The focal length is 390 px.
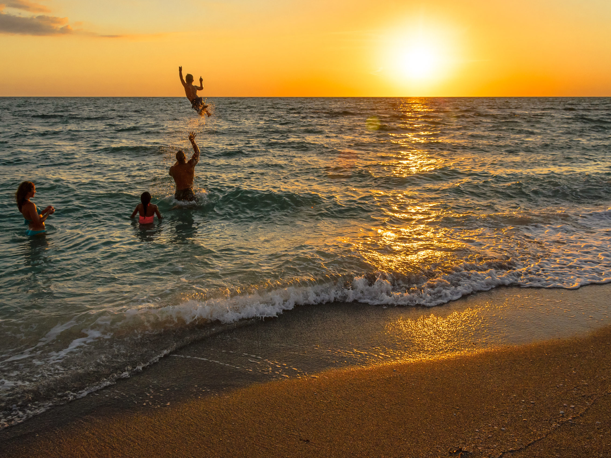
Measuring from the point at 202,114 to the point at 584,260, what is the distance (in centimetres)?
900

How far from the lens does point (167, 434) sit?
3242mm

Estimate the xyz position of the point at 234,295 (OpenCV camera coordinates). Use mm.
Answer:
(-1029, 971, 5673)

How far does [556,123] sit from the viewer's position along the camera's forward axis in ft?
112

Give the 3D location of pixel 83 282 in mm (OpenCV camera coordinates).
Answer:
(-3493, 836, 6099)

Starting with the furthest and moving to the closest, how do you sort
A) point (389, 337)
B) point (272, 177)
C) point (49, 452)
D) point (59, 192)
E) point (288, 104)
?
1. point (288, 104)
2. point (272, 177)
3. point (59, 192)
4. point (389, 337)
5. point (49, 452)

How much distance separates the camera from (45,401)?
3665 mm

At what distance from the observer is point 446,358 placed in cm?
434

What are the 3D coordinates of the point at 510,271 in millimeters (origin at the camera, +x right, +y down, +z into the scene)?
(3528, 726, 6754)

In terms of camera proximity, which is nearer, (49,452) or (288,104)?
(49,452)

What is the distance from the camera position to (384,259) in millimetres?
7052

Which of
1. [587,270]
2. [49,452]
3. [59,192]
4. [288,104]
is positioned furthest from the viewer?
[288,104]

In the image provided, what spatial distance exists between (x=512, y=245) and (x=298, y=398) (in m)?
6.20

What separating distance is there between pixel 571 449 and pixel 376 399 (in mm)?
1518

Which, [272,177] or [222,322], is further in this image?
[272,177]

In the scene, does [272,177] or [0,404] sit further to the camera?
[272,177]

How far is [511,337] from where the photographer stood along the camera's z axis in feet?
15.6

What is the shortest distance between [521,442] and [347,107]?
210ft

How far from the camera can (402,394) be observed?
12.3 feet

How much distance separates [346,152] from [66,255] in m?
14.7

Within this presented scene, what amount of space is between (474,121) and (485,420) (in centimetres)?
3801

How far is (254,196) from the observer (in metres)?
11.4

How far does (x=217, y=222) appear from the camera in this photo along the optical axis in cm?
952
